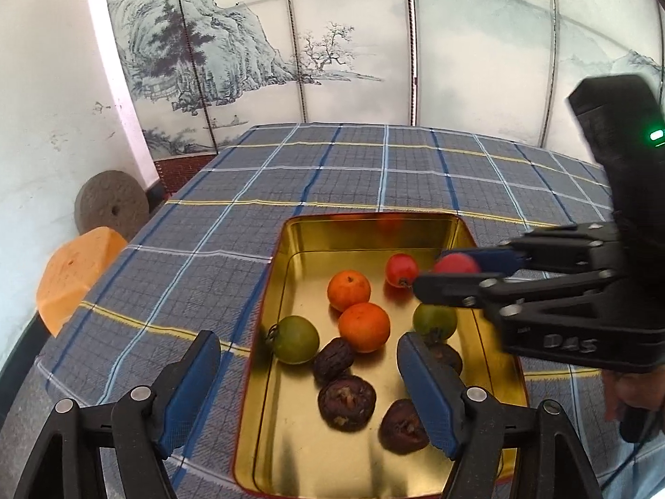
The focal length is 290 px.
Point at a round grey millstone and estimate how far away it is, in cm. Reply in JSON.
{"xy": [111, 212], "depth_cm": 127.9}
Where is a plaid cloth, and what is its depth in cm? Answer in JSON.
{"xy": [353, 174], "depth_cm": 42.9}
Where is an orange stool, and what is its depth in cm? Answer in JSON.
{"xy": [76, 278], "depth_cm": 58.0}
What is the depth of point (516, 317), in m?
0.085
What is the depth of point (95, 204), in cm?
118.2
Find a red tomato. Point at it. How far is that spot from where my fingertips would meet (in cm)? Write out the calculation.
Where the fingertips would meet: at (306, 332), depth ≈ 13.1 cm
Red tomato: at (401, 271), depth ≈ 24.4 cm
Forward = object depth − fingertip depth = 24.4 − 13.1 = 11.3 cm
Right of the fingertips ≈ 8.3 cm
Down from the fingertips ≈ -2.2 cm
Straight-line distance = √(forward² + right² + down²) = √(11.3² + 8.3² + (-2.2)²) = 14.2 cm
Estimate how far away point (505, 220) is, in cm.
31.5
